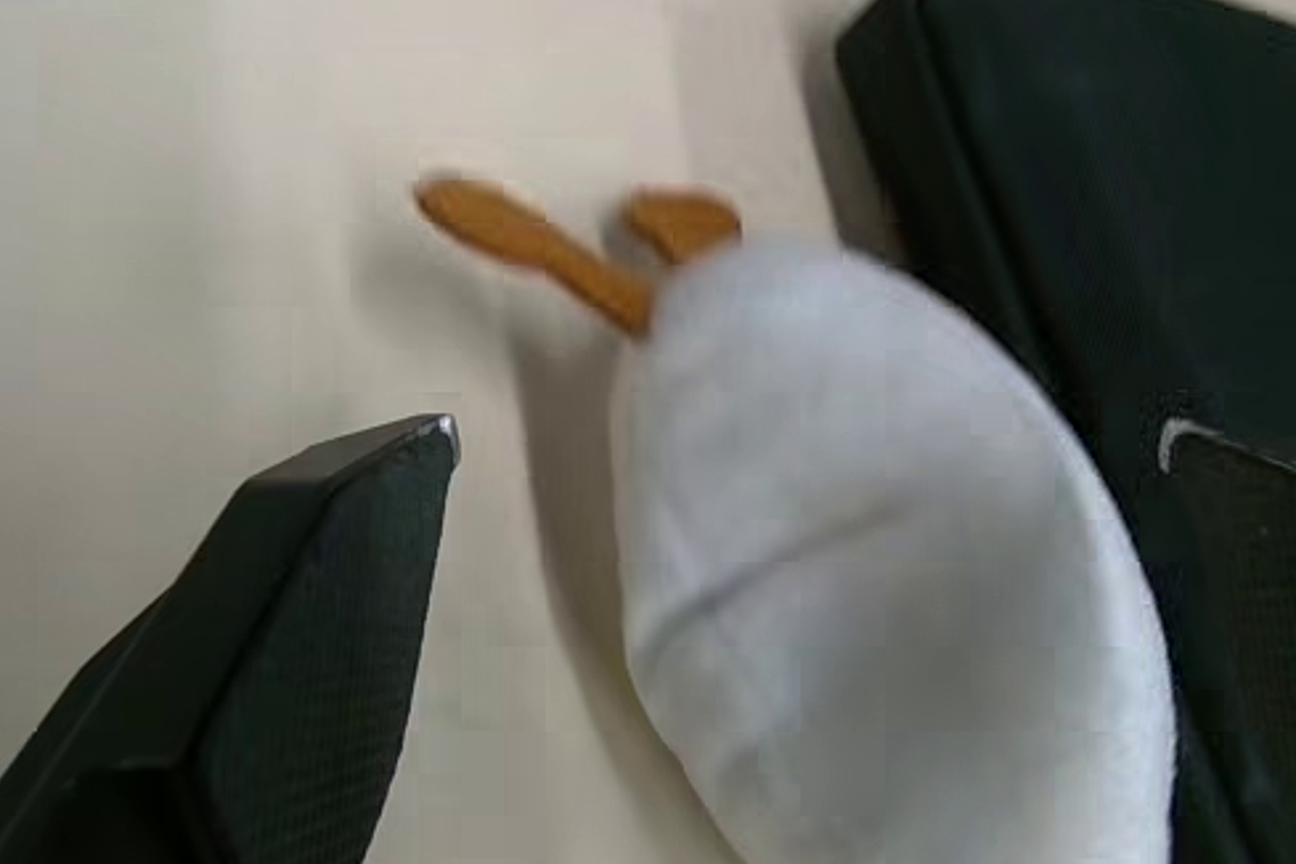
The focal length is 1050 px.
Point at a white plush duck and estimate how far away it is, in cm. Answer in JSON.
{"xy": [902, 669], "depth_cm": 10.9}
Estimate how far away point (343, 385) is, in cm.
13.3
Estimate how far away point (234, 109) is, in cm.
14.8
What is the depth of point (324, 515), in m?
0.073
